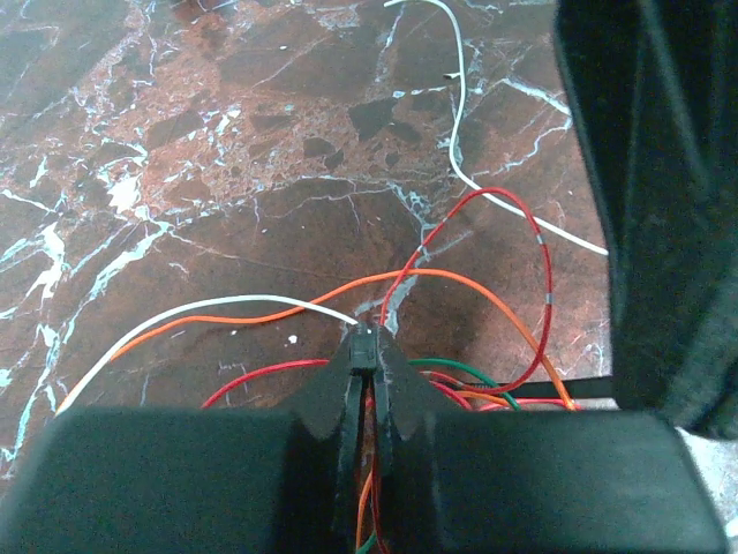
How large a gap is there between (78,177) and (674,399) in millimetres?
264

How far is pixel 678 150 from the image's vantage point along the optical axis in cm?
6.1

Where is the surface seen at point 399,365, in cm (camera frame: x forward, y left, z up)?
(10.6, -0.7, -2.0)

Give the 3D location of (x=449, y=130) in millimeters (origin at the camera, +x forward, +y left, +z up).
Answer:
(217, -38, 71)

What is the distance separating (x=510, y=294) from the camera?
0.173 meters

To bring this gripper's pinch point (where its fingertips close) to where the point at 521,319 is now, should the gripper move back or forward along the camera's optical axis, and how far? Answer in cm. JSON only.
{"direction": "forward", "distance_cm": 1.8}

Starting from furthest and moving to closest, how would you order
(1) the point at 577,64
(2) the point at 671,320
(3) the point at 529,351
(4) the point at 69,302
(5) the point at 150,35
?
(5) the point at 150,35, (4) the point at 69,302, (3) the point at 529,351, (1) the point at 577,64, (2) the point at 671,320

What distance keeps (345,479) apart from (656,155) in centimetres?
6.3

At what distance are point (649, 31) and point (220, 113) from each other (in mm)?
221

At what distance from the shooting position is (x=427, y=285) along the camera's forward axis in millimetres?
179

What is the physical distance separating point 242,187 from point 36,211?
0.106m

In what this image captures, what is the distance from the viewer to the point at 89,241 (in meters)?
0.208

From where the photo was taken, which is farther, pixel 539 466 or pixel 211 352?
pixel 211 352

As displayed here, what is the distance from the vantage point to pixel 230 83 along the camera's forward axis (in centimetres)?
25.3

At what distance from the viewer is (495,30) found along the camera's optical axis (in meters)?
0.250

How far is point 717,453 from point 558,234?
0.297 ft

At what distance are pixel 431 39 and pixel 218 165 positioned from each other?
0.138 m

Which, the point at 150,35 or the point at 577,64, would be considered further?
the point at 150,35

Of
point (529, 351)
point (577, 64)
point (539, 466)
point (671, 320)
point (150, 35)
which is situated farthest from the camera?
point (150, 35)

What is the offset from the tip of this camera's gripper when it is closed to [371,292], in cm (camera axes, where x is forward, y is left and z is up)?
(3.0, -0.7, 1.2)

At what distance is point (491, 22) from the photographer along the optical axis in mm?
254

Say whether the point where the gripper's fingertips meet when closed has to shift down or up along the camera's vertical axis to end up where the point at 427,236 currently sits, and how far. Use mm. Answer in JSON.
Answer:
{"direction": "up", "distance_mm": 36}

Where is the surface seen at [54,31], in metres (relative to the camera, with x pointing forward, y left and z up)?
(0.299, 0.212, 0.165)

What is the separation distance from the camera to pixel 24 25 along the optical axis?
0.307 m

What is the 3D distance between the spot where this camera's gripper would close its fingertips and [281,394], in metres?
0.038

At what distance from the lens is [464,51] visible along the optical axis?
245 millimetres

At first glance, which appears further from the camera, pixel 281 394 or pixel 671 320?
pixel 281 394
